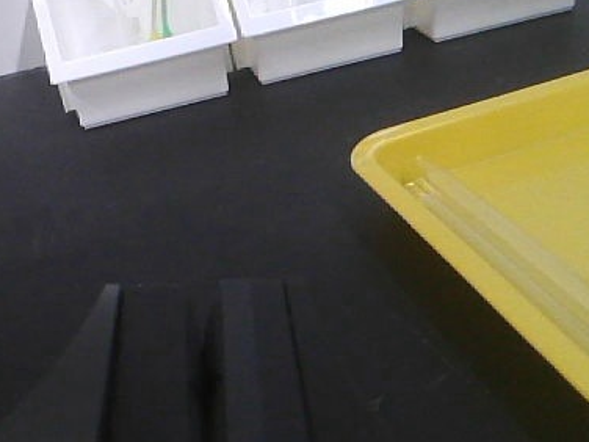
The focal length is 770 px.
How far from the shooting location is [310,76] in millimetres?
673

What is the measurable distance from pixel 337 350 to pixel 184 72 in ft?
1.103

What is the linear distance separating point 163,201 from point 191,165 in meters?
0.050

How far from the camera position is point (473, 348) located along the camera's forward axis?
368mm

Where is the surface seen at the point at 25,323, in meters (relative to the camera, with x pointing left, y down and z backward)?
(0.150, 0.058, -0.426)

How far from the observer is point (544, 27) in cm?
69.2

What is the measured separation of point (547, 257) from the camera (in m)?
0.415

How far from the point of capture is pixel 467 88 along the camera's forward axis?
0.608 meters

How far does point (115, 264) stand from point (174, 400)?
15.17 inches

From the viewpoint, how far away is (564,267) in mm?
407

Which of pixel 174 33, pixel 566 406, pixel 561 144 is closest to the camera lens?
pixel 566 406

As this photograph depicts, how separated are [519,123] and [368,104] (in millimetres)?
136

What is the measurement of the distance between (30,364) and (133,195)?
0.551 feet

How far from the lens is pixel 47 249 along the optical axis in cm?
48.8

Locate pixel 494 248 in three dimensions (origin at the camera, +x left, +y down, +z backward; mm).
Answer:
(-104, 14, -429)

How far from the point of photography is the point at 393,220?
465mm

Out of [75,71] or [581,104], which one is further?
[75,71]

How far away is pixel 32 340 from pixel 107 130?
0.865ft

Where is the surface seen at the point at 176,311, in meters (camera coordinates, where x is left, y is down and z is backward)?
(0.016, 0.012, -0.106)

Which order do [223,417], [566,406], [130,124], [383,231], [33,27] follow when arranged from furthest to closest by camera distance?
[33,27] → [130,124] → [383,231] → [566,406] → [223,417]

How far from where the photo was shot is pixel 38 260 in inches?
18.84

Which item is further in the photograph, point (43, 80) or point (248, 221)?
point (43, 80)

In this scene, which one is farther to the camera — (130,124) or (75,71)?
(130,124)
